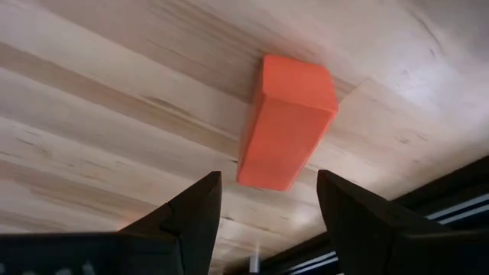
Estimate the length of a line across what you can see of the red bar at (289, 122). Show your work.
Actual size ≈ 6.5 cm
Edge pixels: (274, 189), (304, 61)
Apparent size = √((304 - 274)² + (189 - 61)²) = 131 px
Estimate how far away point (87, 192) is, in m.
0.217
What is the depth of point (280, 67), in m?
0.102
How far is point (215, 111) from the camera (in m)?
0.136
